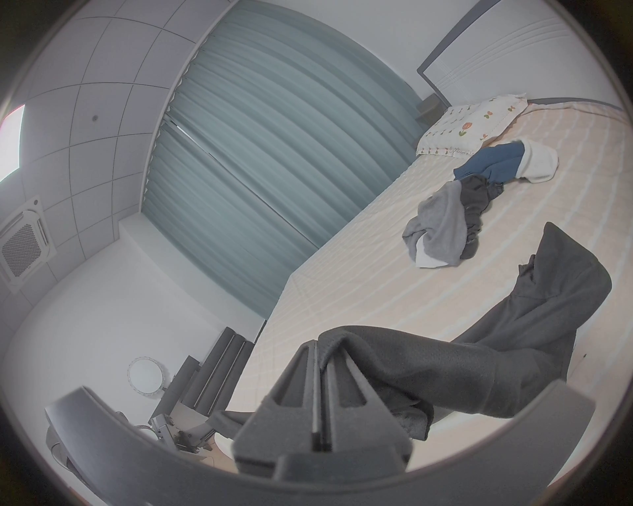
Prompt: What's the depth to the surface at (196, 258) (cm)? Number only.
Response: 227.9

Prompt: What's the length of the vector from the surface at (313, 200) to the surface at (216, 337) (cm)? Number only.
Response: 235.7

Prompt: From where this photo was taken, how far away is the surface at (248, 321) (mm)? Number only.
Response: 2483

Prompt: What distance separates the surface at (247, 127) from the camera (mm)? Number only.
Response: 1326

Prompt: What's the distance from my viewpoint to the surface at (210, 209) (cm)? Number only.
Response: 181.8

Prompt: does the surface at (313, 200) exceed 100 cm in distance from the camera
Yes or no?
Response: Yes

